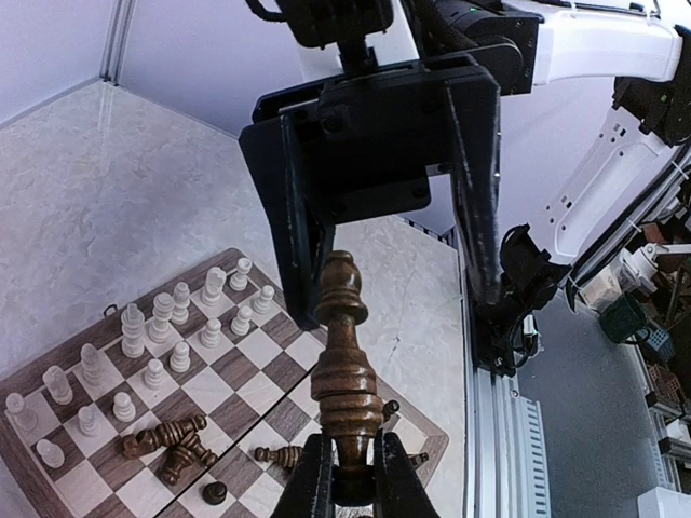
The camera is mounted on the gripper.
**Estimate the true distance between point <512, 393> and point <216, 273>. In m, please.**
0.383

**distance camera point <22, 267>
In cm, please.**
26.9

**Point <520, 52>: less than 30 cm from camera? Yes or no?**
yes

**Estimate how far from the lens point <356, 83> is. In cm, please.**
14.1

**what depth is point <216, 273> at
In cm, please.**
30.0

